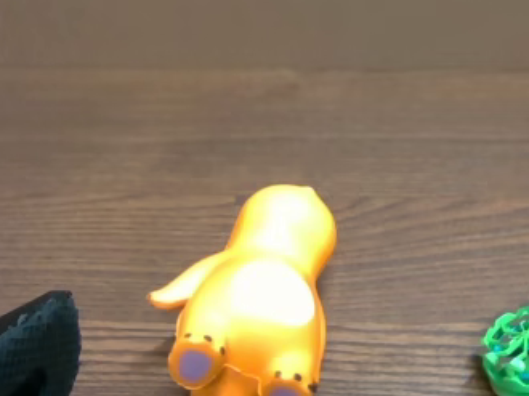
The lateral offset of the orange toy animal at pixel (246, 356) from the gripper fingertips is 36 millimetres to the left.
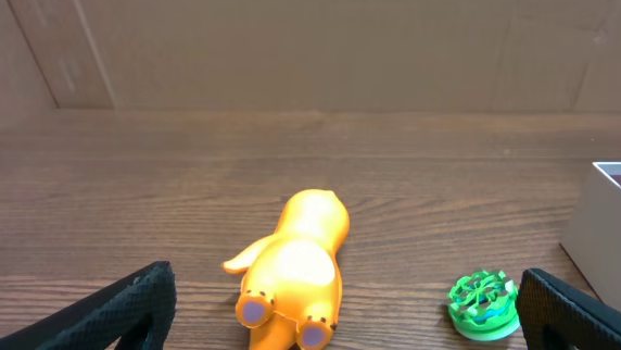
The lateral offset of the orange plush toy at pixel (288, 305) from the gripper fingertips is 36 millimetres to the left.
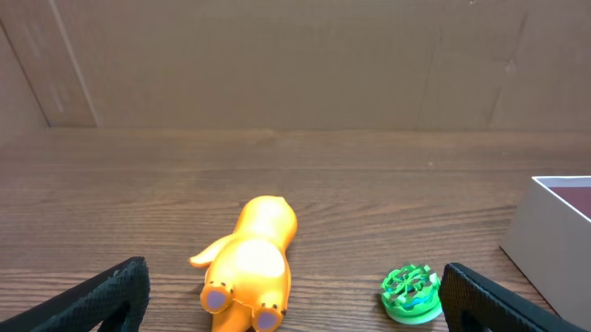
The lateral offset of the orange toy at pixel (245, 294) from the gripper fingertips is 37 millimetres to the left.
